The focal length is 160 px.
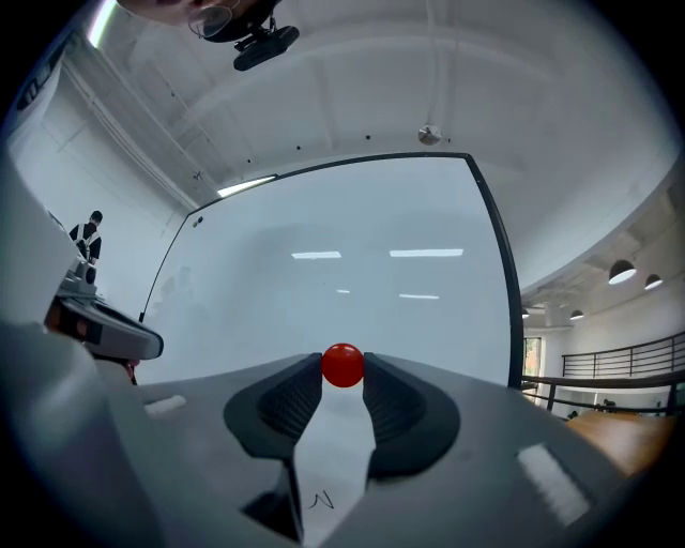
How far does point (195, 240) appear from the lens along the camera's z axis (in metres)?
0.445

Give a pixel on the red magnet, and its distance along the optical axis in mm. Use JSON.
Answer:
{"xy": [344, 366], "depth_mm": 103}

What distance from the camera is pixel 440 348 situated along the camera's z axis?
153mm

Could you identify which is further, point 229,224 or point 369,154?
point 369,154

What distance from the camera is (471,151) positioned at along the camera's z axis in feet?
4.545

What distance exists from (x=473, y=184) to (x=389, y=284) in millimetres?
243

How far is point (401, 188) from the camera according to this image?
0.257 metres

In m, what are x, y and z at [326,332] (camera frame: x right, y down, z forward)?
(-0.020, 0.077, 0.198)

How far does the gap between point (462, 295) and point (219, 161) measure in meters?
3.627

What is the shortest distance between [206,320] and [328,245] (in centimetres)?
30.2

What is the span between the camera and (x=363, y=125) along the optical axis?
1579 mm

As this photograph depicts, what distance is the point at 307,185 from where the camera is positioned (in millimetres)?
341

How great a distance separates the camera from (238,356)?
22.0cm

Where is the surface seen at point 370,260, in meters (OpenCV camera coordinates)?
(0.039, -0.016, 0.220)

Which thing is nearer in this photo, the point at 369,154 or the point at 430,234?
the point at 430,234

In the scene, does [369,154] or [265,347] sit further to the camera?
[369,154]

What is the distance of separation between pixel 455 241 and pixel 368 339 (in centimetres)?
17.4

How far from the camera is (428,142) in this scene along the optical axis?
1.000 metres
